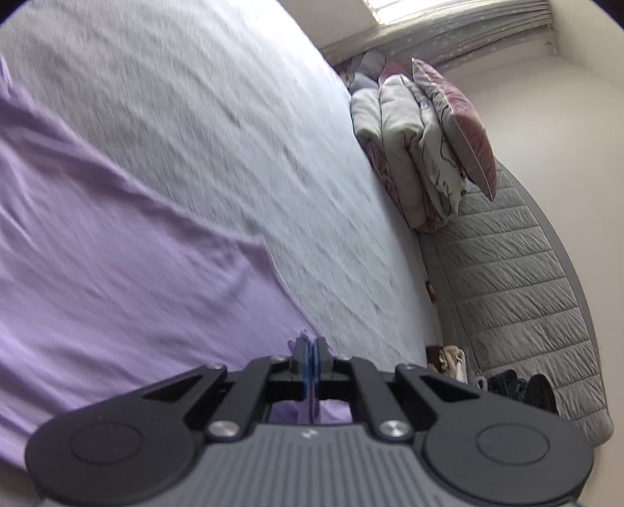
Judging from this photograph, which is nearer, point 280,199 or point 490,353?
point 280,199

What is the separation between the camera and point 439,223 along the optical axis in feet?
3.821

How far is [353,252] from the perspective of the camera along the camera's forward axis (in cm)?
45.0

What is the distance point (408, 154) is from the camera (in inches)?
35.46

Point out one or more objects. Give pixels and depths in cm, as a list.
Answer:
- quilted headboard (507,280): 95.9 cm
- pink pillow (469,123): 74.4 cm
- lilac garment (117,241): 12.7 cm

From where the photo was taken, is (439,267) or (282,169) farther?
(439,267)

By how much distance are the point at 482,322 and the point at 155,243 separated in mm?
1075

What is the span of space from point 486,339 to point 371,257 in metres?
0.681

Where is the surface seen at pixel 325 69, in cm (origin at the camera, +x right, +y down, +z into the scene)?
(6.7, -87.5, 102.1)

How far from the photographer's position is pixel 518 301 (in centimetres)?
90.0

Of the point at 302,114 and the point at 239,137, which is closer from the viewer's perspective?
the point at 239,137

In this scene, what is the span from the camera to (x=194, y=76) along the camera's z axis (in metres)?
0.231

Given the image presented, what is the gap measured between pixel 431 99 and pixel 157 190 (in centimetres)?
114.0

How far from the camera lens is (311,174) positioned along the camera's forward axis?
1.370 feet

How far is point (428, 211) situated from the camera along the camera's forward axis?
1109 millimetres

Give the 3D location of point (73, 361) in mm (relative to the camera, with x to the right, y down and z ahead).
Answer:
(-98, 36, 88)

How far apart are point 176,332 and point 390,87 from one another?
1.326 m

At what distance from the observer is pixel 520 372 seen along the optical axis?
764mm
